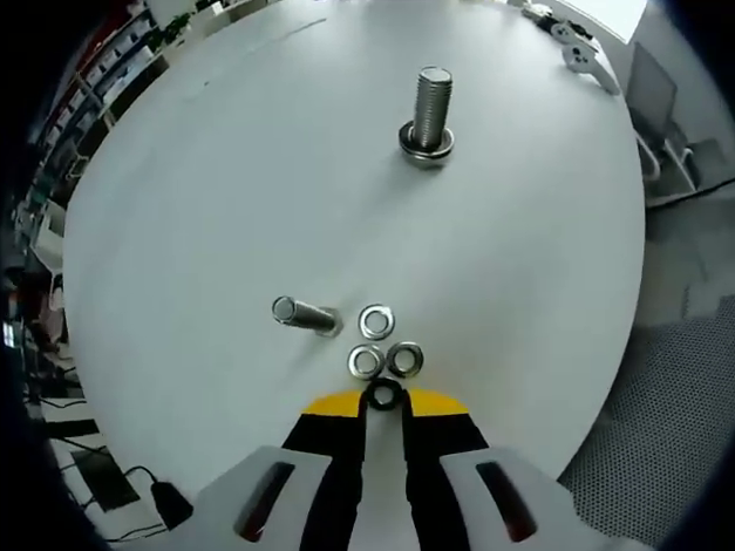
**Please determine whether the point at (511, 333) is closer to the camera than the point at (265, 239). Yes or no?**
yes

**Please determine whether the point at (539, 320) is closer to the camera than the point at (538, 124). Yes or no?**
yes

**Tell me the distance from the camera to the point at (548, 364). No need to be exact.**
about 11 cm

